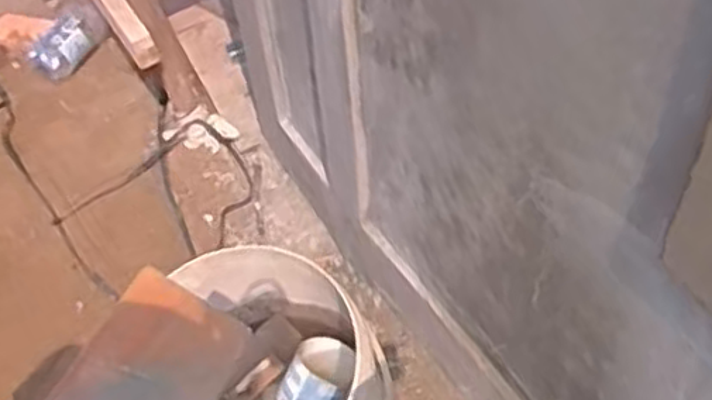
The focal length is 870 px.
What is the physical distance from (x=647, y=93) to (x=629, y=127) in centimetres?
4.8

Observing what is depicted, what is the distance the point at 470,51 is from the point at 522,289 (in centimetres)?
28.4

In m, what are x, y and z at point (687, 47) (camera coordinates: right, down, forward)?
(0.220, -0.101, 0.585)

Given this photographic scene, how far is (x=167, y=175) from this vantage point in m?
1.55

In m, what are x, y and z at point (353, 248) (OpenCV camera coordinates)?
(-0.004, 0.078, 1.391)

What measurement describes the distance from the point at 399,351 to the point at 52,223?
62.4 centimetres

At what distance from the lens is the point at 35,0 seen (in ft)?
6.33

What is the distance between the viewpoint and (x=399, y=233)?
1245 mm

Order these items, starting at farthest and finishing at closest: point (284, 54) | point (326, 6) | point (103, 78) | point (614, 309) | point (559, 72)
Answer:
point (103, 78)
point (284, 54)
point (326, 6)
point (614, 309)
point (559, 72)

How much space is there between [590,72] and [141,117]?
3.662ft

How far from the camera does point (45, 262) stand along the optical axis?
144.1cm

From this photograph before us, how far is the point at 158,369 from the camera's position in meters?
0.49

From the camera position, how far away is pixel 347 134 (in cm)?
124.7

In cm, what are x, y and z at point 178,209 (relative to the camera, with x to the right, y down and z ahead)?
(-30.5, 1.8, 152.5)

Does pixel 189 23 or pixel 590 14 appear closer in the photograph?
pixel 590 14

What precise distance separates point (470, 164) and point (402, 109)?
118 mm

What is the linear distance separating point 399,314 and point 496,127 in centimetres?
55.5

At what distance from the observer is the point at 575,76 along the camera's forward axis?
0.72 metres

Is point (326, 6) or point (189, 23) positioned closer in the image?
point (326, 6)

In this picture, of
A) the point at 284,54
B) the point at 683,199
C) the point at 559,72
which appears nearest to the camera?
the point at 683,199

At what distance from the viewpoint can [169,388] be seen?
0.49 m

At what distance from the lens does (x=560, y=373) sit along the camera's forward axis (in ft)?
3.19

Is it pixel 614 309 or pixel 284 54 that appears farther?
pixel 284 54
